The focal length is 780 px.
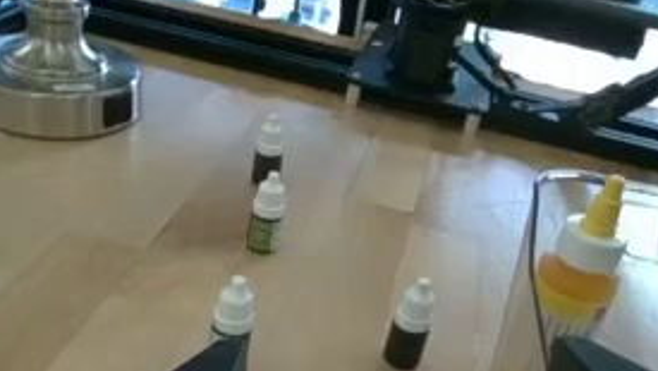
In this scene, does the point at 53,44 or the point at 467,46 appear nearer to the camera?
the point at 53,44

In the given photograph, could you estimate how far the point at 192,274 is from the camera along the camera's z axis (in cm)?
42.5

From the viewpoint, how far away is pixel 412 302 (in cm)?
37.0

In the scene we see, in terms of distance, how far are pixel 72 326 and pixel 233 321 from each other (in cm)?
8.4

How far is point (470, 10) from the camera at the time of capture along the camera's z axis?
67.5 cm

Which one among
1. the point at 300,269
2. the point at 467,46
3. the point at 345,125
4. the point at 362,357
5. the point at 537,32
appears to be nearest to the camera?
the point at 362,357

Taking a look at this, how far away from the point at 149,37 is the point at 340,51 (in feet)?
0.609

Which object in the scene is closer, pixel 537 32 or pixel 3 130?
pixel 3 130

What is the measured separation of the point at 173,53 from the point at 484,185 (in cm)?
32.4

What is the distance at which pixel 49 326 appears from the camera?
1.191 ft

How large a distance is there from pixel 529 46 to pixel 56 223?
28.42 inches

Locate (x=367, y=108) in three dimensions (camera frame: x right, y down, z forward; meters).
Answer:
(0.033, -0.067, 0.699)

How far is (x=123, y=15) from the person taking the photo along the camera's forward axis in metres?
0.750

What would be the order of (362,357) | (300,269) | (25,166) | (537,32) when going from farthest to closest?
(537,32) → (25,166) → (300,269) → (362,357)

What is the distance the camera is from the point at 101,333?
0.365 metres

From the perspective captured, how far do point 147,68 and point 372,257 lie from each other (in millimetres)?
323

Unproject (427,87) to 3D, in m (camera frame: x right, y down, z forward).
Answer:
(0.087, -0.087, 0.709)

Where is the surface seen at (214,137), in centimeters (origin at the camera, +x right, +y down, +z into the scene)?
(-8.8, -3.6, 58.9)

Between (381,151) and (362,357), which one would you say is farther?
(381,151)

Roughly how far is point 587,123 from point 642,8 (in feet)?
1.247

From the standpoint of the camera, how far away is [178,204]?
49.0 centimetres

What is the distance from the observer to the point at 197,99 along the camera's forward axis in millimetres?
646

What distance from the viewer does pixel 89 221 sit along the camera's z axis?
1.486 ft
